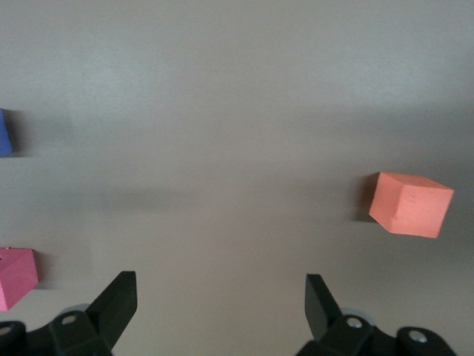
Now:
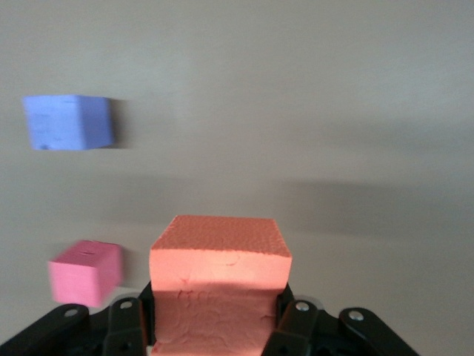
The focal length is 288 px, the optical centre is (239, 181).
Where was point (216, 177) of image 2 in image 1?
[117, 179]
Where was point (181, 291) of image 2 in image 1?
out of view
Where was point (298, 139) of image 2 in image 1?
[186, 140]
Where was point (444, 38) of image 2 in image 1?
[300, 46]
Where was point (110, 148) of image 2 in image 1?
[12, 157]
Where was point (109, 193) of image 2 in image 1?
[16, 200]
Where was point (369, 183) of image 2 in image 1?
[255, 176]
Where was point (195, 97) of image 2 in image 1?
[87, 106]
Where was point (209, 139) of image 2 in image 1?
[106, 144]
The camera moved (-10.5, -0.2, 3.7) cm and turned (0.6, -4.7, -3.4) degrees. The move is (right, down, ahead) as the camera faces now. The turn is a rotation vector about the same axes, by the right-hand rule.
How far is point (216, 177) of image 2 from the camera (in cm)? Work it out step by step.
Same point in image 1: (117, 179)
Lens distortion: small
With the camera's turn undone = (117, 179) rotated by (-0.6, 4.7, 3.4) degrees = (144, 176)
Disparity in x = 144 - 216 = -72 px
Pixels from centre = 144 - 239 = -95 px
Depth = (focal length * move right - pixels from centre * move ahead) / disparity = (288 * (-10.5) - (-95) * 3.7) / (-72) = (-3024 - (-351.5)) / (-72) = -2672.5 / (-72) = 37.1 cm
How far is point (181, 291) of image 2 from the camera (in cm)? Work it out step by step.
Same point in image 1: out of view, so can't triangulate
Estimated depth ≈ 12.6 cm
